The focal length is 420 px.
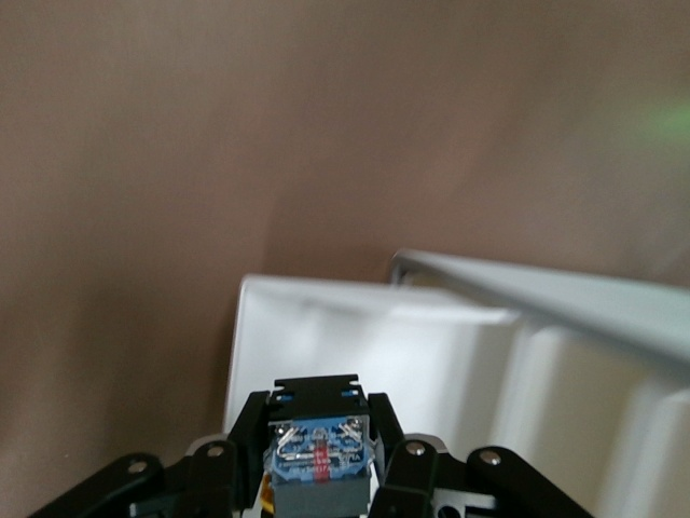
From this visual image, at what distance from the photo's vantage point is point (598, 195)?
0.42 meters

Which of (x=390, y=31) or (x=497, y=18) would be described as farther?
(x=497, y=18)

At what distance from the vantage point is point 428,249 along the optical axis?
36.2cm

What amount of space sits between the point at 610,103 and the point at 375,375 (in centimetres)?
35.8

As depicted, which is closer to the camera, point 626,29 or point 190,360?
point 190,360

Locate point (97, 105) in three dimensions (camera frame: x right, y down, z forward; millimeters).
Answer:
(-154, -96, 255)

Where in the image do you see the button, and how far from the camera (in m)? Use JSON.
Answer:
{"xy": [321, 459], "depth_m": 0.131}

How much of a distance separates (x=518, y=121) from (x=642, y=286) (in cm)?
25.2

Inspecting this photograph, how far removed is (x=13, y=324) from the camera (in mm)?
263

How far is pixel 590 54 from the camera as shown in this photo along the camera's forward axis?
0.38m

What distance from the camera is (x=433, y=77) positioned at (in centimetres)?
33.1

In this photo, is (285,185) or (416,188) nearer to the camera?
(285,185)

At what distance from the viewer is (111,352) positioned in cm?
28.7

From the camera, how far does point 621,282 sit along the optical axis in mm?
450

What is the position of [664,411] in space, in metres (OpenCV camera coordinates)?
(0.191, 0.091, 0.250)

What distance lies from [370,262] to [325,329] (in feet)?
0.36

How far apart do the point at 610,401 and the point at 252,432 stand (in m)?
0.25

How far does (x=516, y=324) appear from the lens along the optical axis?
219 mm
